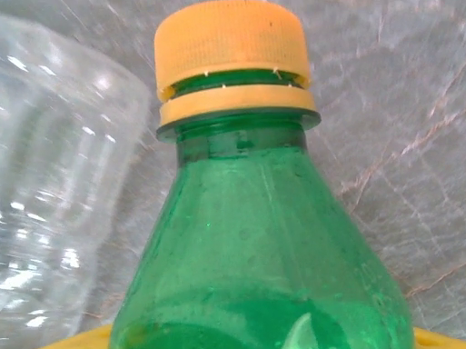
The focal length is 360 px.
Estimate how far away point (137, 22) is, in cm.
15.9
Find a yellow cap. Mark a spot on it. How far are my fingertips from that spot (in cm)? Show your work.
Where the fingertips would meet: at (275, 338), depth: about 9.3 cm
Yellow cap: at (225, 34), depth: about 6.7 cm
Ahead = object depth - fingertip depth = 6.7 - 9.3 = -2.6 cm
Right of the fingertips: about -1.0 cm
Down from the fingertips: about -6.7 cm
Distance = sqrt(ahead^2 + right^2 + down^2) = sqrt((-2.6)^2 + (-1.0)^2 + (-6.7)^2) = 7.3 cm
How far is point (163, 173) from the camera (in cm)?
15.5
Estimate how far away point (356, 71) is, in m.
0.141
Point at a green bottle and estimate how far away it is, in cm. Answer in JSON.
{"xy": [262, 317], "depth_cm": 5.3}
